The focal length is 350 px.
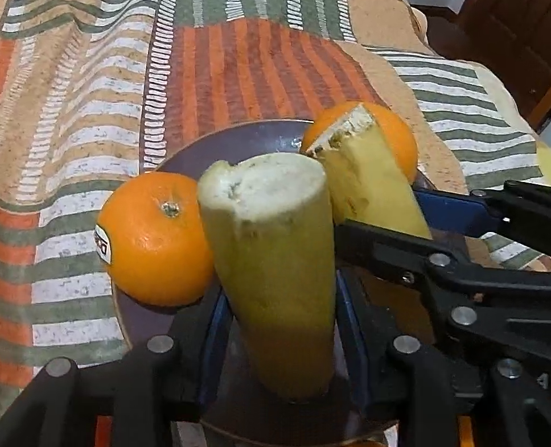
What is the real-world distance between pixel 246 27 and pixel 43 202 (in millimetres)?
225

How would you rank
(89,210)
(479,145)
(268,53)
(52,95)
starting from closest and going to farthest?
(89,210) → (52,95) → (479,145) → (268,53)

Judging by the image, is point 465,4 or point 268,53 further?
point 465,4

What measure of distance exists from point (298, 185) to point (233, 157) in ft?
0.460

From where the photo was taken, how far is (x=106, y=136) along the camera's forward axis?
0.201 meters

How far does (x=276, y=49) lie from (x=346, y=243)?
23.0 cm

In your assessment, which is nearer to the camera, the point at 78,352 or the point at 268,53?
the point at 78,352

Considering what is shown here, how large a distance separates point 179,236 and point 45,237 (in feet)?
0.341

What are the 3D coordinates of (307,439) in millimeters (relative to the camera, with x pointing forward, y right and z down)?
(130, 13, 94)

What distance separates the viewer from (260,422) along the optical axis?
13.6 centimetres

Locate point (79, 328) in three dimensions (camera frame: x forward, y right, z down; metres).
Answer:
(0.157, -0.102, 0.057)

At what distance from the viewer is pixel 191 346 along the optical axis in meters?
0.080

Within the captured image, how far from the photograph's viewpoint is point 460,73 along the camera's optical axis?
31.7 centimetres

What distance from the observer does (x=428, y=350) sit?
7.3 centimetres

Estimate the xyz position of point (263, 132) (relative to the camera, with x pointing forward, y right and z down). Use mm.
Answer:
(218, -8, -58)

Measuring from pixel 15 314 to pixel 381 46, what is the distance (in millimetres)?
420

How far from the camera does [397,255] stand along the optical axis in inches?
4.61

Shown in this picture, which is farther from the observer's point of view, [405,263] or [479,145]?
[479,145]

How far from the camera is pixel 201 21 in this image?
28.5 centimetres

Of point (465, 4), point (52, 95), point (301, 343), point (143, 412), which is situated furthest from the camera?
point (465, 4)

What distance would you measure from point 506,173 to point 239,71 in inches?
9.41

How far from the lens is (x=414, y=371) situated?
2.67 inches

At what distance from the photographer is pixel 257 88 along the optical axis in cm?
25.8
